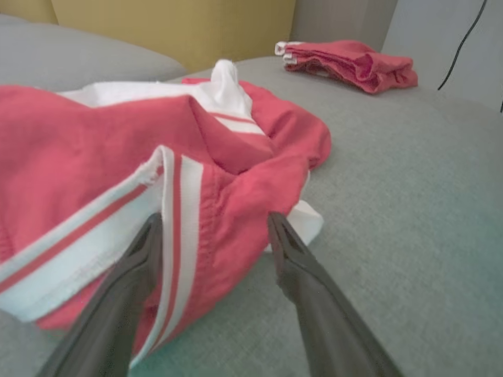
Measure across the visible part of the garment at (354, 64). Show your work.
Actual size ≈ 21.3 cm
Opposite edges: (277, 43), (417, 82)
Size in pixels = √((417 - 277)² + (82 - 43)²) = 145 px
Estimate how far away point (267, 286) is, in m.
0.129
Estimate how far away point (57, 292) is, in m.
0.089
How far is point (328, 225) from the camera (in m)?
0.161
